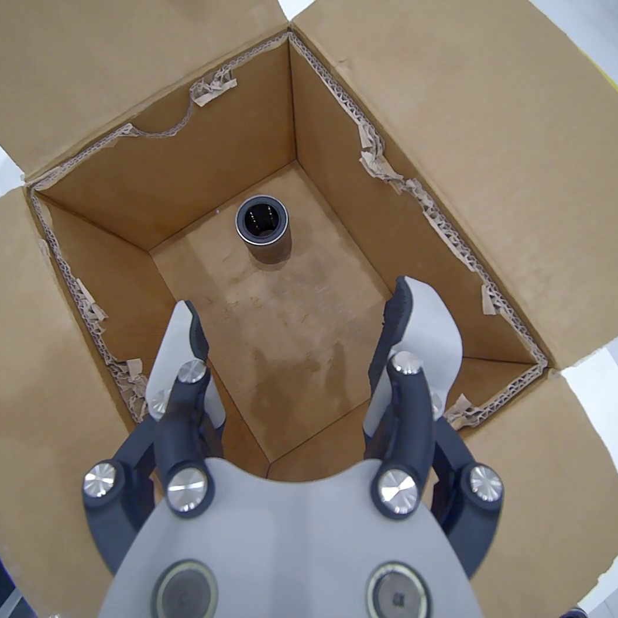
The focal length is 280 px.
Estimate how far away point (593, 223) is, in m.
0.145
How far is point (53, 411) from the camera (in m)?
0.161
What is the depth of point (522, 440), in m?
0.150
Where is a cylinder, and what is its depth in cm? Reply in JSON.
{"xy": [261, 219], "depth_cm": 29.3}
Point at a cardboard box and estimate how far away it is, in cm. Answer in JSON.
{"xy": [448, 144], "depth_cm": 16.7}
